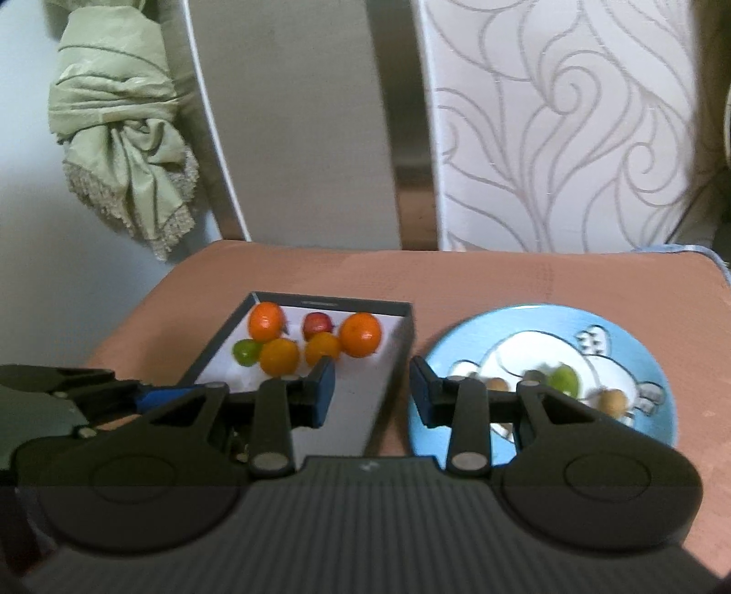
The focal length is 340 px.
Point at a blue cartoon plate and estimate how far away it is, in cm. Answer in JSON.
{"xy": [506, 343], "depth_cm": 27.5}
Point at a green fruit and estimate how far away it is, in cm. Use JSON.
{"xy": [564, 380], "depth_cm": 21.4}
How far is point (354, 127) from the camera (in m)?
0.416
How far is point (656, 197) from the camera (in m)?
0.380
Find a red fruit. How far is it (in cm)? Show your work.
Pixel: (315, 322)
Edges: (302, 329), (330, 319)
Size in pixels = sqrt((330 - 302)**2 + (329 - 319)**2) = 30 px
Real size ~ 2.9 cm
Depth = focal length * real size / size in pixels = 340 * 2.9 / 30 = 32.9 cm
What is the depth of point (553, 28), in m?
0.301
